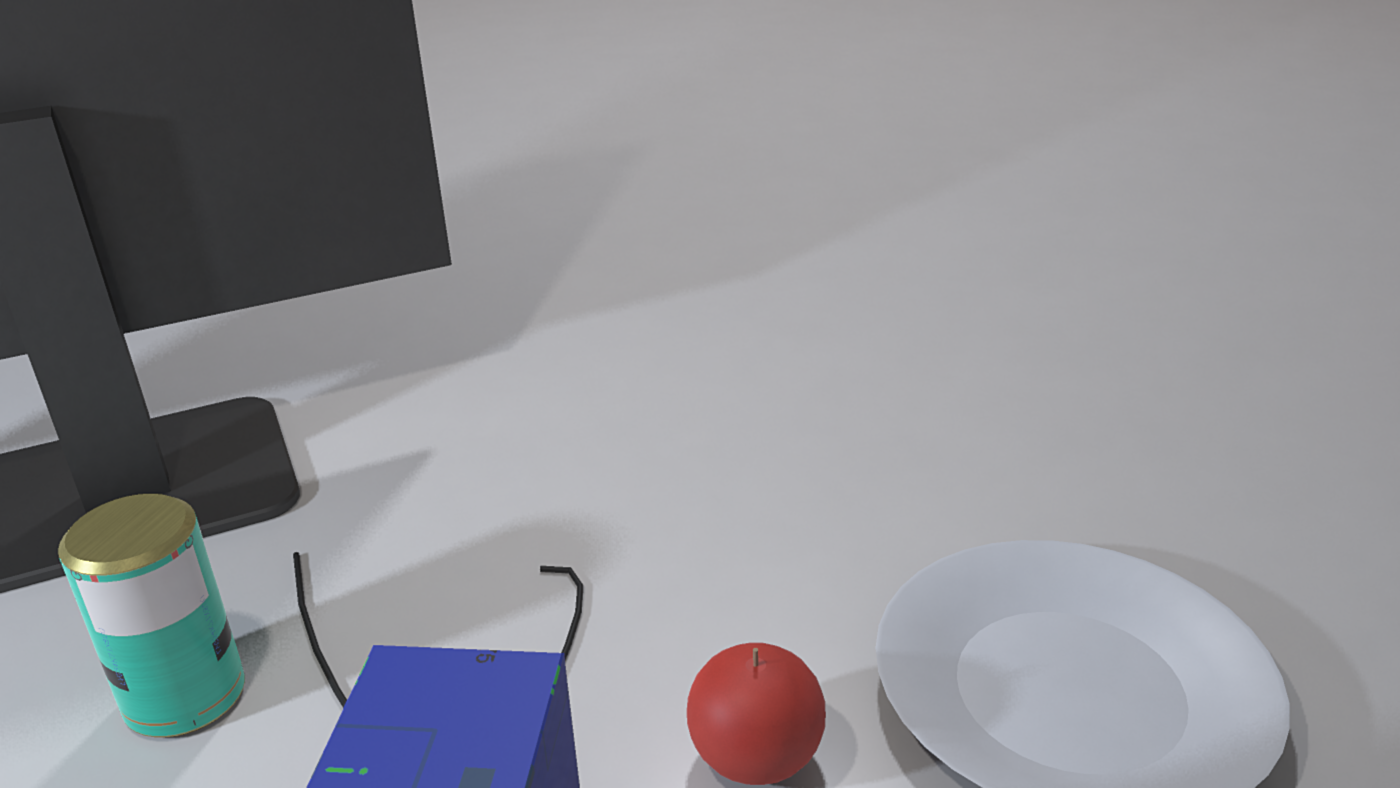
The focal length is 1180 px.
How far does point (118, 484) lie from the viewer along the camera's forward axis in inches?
31.87

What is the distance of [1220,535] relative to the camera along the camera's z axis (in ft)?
2.519

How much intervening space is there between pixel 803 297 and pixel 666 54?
872 mm

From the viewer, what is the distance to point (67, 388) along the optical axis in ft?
2.510

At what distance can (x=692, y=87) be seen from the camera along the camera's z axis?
5.474 ft

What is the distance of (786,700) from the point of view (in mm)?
574

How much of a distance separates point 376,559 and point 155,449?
0.181 meters

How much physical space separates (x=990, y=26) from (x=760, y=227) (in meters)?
0.904

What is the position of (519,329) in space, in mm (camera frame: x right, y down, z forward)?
(-161, -57, 1046)

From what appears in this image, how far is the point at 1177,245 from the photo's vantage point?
3.803 ft

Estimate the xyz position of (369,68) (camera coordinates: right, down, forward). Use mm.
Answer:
(-220, -216, 781)

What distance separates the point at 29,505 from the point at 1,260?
0.641 ft

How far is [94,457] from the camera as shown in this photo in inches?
31.25

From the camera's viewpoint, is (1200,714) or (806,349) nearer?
(1200,714)

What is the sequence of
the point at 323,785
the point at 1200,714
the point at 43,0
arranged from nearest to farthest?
the point at 323,785 → the point at 1200,714 → the point at 43,0

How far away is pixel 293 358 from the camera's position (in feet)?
3.322

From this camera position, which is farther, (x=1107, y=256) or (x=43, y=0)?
(x=1107, y=256)
